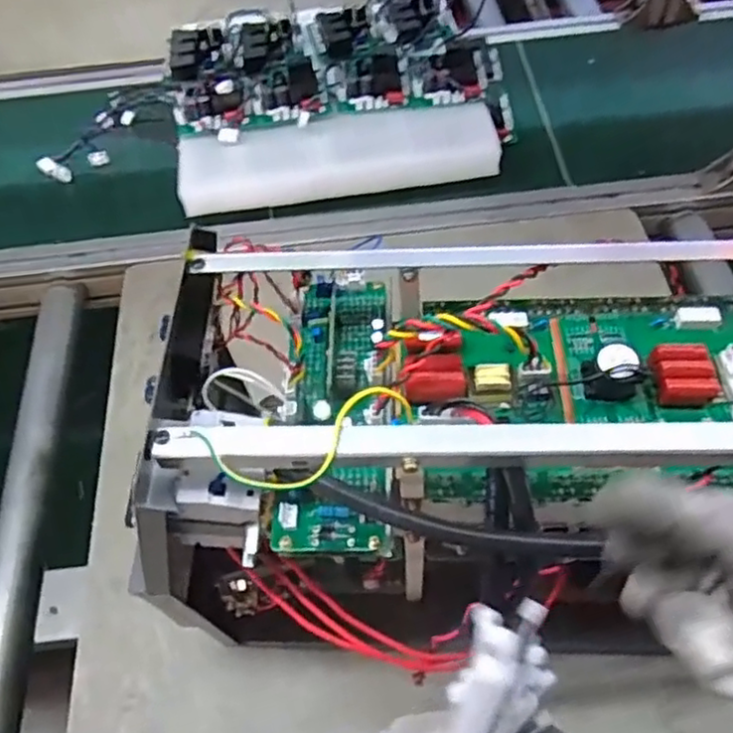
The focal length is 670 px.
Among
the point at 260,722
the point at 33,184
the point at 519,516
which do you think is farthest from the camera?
the point at 33,184

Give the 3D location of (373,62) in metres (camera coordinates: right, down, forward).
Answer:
(0.009, -0.379, 0.835)

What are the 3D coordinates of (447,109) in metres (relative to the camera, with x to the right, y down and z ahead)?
(0.096, -0.304, 0.793)

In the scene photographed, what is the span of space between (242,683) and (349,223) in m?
0.527

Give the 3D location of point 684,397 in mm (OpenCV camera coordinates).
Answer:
(171, 17, 361)

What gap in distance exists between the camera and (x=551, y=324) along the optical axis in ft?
1.325

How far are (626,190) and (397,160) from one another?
0.922 ft

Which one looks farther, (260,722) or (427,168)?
(427,168)

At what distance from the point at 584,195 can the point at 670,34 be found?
0.367m

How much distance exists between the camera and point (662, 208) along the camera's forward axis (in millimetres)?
814

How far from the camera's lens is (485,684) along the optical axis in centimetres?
25.3

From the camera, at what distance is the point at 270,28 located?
0.885 m

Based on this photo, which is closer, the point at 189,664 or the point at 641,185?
the point at 189,664

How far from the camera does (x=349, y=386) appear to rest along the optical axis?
0.389 meters

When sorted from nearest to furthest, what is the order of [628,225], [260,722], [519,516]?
1. [519,516]
2. [260,722]
3. [628,225]

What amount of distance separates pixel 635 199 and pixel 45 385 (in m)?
0.714

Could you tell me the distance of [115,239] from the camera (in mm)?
858

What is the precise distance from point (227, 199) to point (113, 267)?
0.169m

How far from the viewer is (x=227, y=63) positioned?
2.827 ft

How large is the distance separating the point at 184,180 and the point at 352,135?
20.0 centimetres

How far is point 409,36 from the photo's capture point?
0.864m

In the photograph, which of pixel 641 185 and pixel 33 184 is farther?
pixel 33 184

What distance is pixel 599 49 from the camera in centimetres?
97.7
